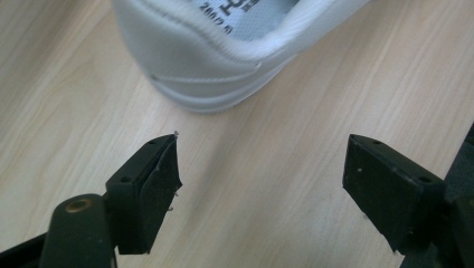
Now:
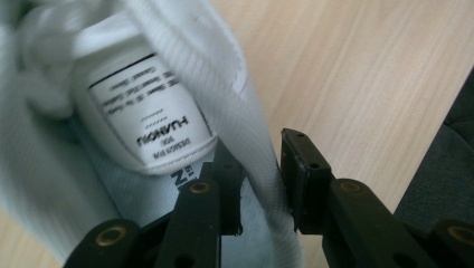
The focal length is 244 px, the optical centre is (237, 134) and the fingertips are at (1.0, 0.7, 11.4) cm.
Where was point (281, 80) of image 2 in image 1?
[331, 68]
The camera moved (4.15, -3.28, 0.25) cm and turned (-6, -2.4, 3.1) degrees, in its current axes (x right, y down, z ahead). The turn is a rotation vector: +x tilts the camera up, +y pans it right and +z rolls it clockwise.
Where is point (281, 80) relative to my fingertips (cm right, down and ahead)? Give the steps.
Same point in image 1: (331, 68)
Lens distortion: small
With the camera's turn undone = (331, 68) rotated by (6, 2.4, -3.1) degrees = (342, 33)
Disparity in x = 342 - 281 = 61 px
Pixels from centre = 342 - 237 = 105 px
Depth = (focal length * move right - pixels from centre * move ahead) / disparity = (244 * 4.15 - 105 * 0.25) / 61 = (1012.6 - 26.25) / 61 = 986.35 / 61 = 16.2 cm
Right of the camera = (x - centre x) * depth / focal length = (281 - 237) * 16.2 / 244 = 2.9 cm
Down from the camera = (y - centre y) * depth / focal length = (80 - 134) * 16.2 / 244 = -3.6 cm
From the fingertips = (right, down, depth) - fingertips = (2.9, -3.6, 16.2) - (1.0, 0.7, 11.4) = (1.9, -4.3, 4.8) cm
Between the fingers? no
